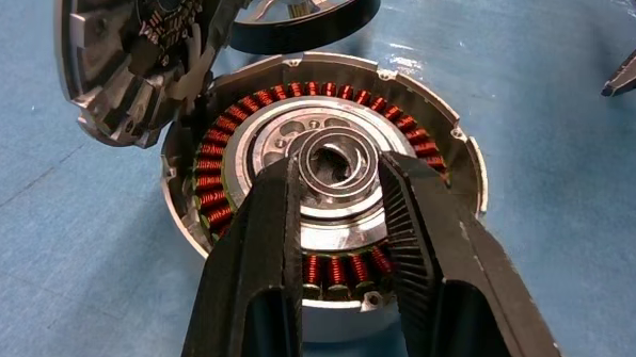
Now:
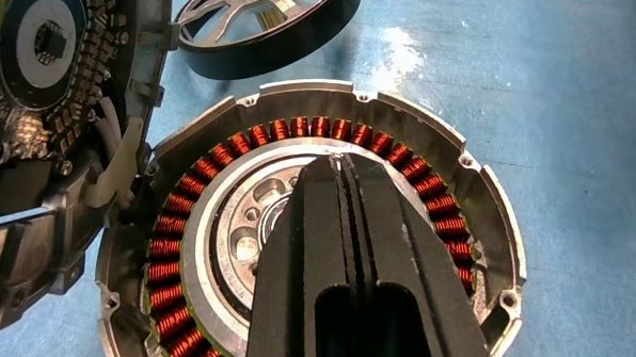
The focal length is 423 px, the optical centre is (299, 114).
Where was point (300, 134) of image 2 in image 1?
[328, 94]
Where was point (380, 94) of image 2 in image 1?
[398, 75]
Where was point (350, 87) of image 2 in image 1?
[374, 67]
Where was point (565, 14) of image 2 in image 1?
[545, 50]
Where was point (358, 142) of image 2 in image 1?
[374, 108]
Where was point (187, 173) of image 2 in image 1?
[235, 104]
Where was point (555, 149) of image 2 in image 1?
[524, 149]
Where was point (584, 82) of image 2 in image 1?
[554, 103]
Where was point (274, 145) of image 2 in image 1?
[307, 97]
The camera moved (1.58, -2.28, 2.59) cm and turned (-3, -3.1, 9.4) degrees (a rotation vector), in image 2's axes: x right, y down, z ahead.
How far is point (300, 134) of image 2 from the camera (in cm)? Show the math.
Match in image 1: (328, 94)
Lens distortion: small
Without the rotation = (328, 94) rotated by (3, 3.1, -9.4) degrees = (346, 65)
Parallax in y = 65 - 134 = -69 px
Pixels from centre = 65 - 114 = -49 px
Depth = (focal length · move down - pixels from centre · move ahead) / parallax = (423 · (-2.28) - (-49) · 2.59) / (-69) = (-964.44 - (-126.91)) / (-69) = -837.53 / (-69) = 12.1 cm
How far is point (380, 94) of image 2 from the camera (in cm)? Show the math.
Match in image 1: (398, 75)
Lens distortion: small
Without the rotation = (398, 75) rotated by (3, 3.1, -9.4) degrees = (413, 34)
Parallax in y = 34 - 94 = -60 px
Pixels from centre = 34 - 114 = -80 px
Depth = (focal length · move down - pixels from centre · move ahead) / parallax = (423 · (-2.28) - (-80) · 2.59) / (-60) = (-964.44 - (-207.2)) / (-60) = -757.24 / (-60) = 12.6 cm
